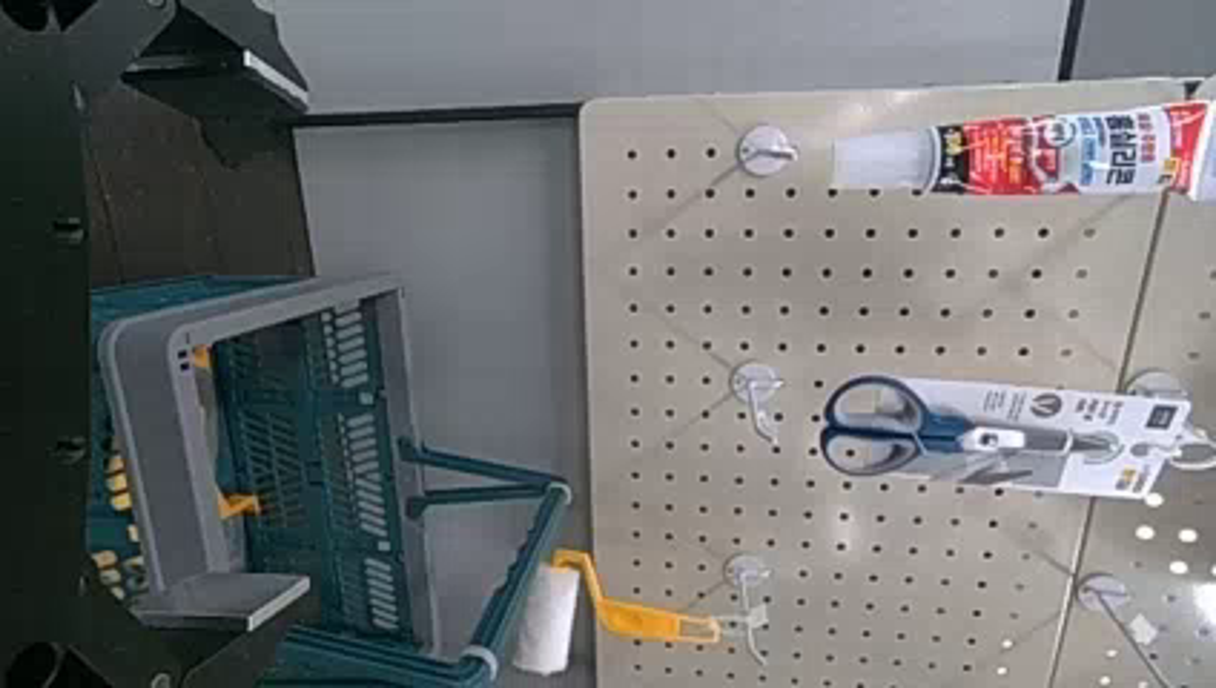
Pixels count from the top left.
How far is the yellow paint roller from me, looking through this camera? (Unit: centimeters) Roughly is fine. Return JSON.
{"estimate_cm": 48}

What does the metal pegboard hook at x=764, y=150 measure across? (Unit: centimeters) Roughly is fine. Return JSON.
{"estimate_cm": 3}

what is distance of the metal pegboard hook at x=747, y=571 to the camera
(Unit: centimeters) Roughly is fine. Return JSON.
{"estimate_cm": 53}

